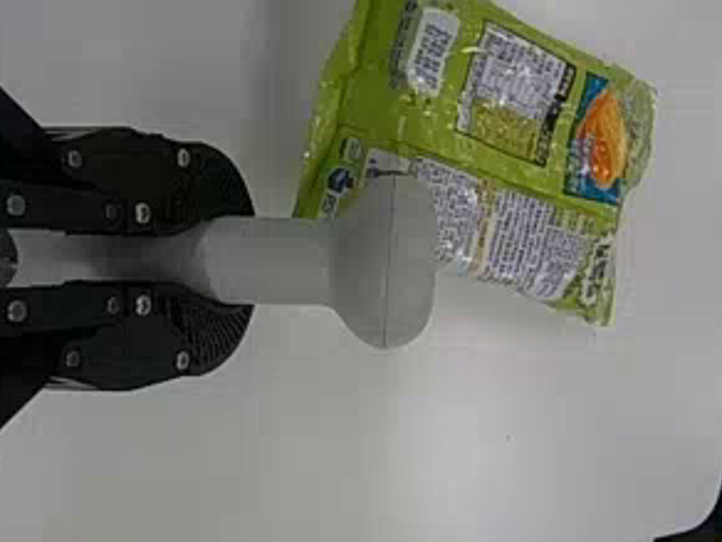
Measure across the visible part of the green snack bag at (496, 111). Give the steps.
Physical size ≈ 12.8 cm
Opposite edges: (442, 262), (528, 25)
Size in the image = √((528 - 442)² + (262 - 25)²) = 252 px
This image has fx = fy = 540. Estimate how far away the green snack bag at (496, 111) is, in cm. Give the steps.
Depth = focal length × physical size / size in the image = 540 × 12.8 / 252 = 27.4 cm
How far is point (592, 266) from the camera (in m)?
0.333
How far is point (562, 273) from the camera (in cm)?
31.7
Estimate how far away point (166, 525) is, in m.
0.278
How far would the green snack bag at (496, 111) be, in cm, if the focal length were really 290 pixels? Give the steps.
Depth = focal length × physical size / size in the image = 290 × 12.8 / 252 = 14.7 cm
